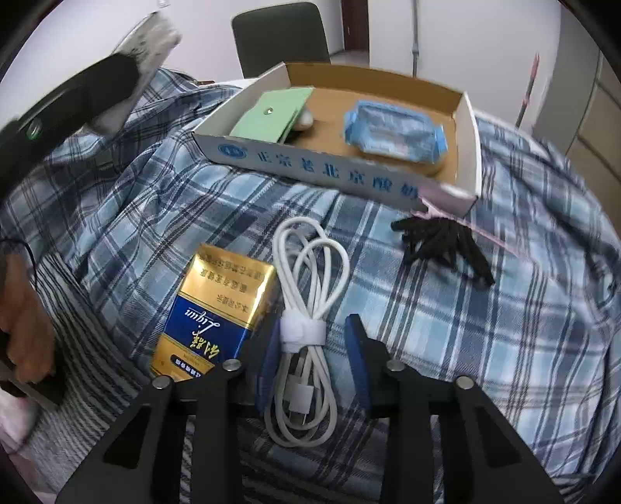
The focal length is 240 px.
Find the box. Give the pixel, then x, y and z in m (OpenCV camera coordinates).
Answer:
[311,163], at (0.001, -0.068, 0.160)

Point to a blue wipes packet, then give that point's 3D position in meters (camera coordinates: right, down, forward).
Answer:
[392, 132], at (0.061, -0.092, 0.148)

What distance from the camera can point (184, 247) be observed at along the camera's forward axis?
16.8 cm

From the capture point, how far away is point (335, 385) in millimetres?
111

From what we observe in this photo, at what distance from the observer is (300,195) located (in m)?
0.164

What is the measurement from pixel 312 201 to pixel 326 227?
0.020 meters

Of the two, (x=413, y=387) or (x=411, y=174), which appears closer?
(x=413, y=387)

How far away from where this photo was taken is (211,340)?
10.8cm

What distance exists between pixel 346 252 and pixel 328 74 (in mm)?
259

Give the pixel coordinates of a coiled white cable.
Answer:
(302, 330)

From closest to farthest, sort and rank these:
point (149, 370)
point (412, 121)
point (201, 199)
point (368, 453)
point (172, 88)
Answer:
1. point (368, 453)
2. point (149, 370)
3. point (412, 121)
4. point (201, 199)
5. point (172, 88)

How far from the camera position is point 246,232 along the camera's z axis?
0.508ft

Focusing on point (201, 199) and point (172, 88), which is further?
point (172, 88)

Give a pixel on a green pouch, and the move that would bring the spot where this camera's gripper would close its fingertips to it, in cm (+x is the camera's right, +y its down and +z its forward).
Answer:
(272,113), offset (-3.7, -17.7, 6.8)

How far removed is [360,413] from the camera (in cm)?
10.2

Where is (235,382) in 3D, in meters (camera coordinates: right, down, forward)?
(-0.025, 0.041, 0.069)

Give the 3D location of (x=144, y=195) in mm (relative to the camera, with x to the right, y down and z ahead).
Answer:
(-179, -69, 208)

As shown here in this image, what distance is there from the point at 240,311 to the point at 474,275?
14.7 cm

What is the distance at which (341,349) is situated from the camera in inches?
4.78

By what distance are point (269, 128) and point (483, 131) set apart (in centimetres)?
26.3

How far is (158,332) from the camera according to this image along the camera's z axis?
0.434 feet
